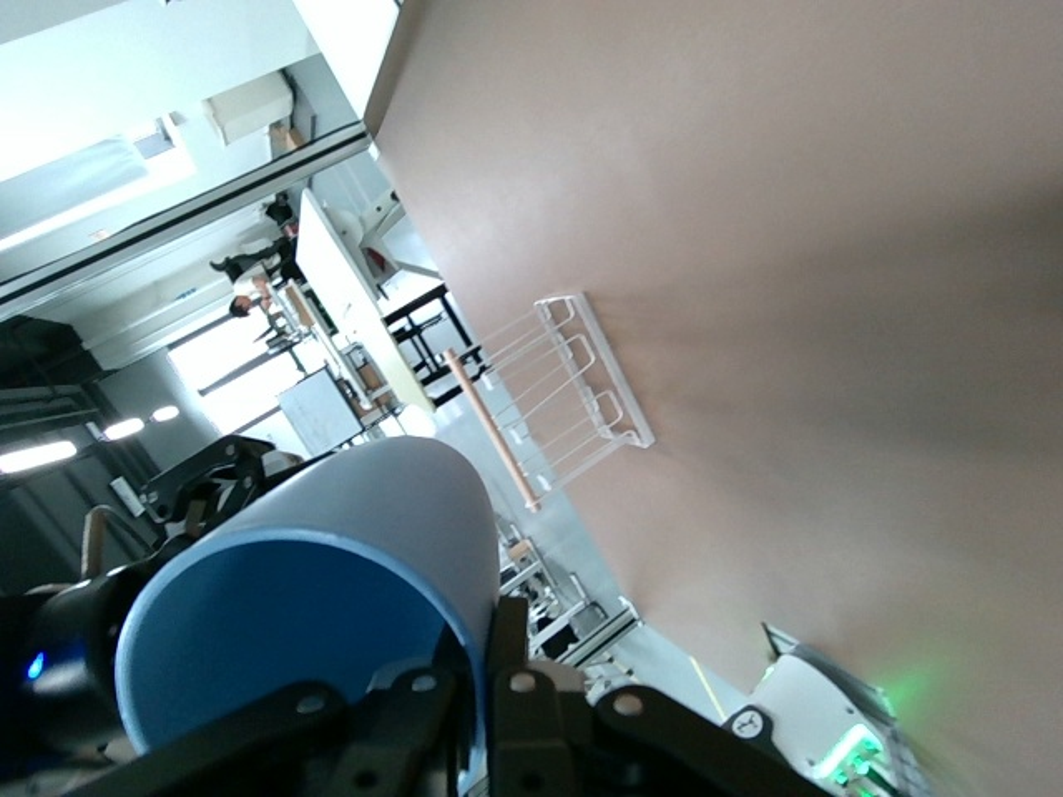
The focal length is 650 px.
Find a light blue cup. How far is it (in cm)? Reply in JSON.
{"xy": [334, 581], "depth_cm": 20.2}
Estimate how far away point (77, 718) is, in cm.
25.5
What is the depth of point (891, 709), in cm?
72.0
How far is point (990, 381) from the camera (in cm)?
39.6
